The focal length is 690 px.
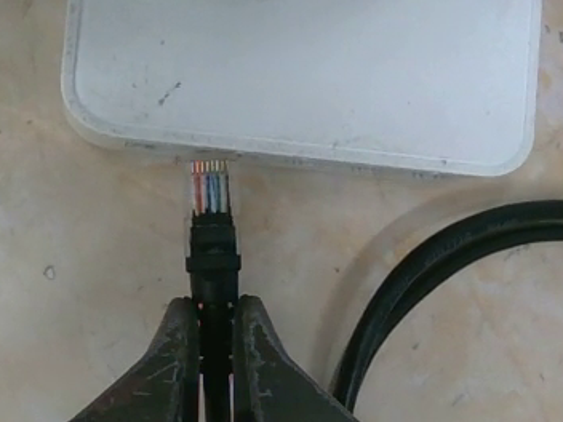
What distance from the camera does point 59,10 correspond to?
15.3cm

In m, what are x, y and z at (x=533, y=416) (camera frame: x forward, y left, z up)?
(0.191, -0.068, -0.056)

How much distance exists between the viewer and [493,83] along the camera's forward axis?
15.4cm

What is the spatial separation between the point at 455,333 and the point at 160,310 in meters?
0.077

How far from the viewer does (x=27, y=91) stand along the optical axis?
152mm

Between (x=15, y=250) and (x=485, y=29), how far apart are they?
0.377 feet

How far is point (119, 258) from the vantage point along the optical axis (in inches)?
6.24

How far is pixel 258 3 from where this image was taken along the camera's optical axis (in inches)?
5.51

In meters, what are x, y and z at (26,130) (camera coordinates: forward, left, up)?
(0.152, 0.057, 0.018)

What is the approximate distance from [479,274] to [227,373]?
91mm

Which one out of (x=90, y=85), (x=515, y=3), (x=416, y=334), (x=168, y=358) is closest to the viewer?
(x=168, y=358)

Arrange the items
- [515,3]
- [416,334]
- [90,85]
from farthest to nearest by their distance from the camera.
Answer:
1. [416,334]
2. [515,3]
3. [90,85]

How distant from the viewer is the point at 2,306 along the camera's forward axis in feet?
0.498

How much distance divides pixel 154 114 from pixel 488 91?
0.239 feet

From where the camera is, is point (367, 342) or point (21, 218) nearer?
point (21, 218)

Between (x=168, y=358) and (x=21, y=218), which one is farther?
(x=21, y=218)

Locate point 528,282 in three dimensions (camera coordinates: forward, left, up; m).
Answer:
(0.189, -0.066, -0.019)

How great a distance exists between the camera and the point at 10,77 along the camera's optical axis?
151 mm

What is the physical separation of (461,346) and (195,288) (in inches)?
3.15

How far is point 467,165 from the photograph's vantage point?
154mm

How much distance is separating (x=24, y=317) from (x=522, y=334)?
12.8 cm

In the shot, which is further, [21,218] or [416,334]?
[416,334]

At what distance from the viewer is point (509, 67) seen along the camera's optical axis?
0.156 meters
